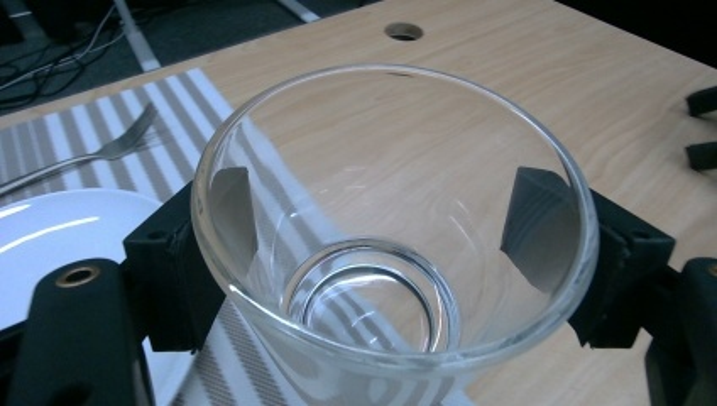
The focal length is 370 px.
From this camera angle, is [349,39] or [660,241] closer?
[660,241]

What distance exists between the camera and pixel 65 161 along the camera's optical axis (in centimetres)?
30.4

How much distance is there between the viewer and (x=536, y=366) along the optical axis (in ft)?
0.713

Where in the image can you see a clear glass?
(393, 220)

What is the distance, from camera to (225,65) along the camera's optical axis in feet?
1.335

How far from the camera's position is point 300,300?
0.152 metres

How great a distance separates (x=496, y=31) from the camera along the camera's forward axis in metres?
0.474

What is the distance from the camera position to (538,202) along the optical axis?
0.308 feet

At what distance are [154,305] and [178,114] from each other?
1.067 ft

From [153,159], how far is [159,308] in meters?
0.280

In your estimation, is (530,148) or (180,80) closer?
(530,148)

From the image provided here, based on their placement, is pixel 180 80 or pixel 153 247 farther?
pixel 180 80

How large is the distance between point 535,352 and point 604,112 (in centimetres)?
28.0

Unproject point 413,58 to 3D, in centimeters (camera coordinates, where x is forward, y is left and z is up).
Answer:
(42.6, -6.4, 16.9)

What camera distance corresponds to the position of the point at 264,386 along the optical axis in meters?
0.206

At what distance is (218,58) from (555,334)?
0.420m

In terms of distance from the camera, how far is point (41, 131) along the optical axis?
33.5cm

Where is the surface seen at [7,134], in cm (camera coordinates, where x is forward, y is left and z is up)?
(33.1, 31.8, 6.2)
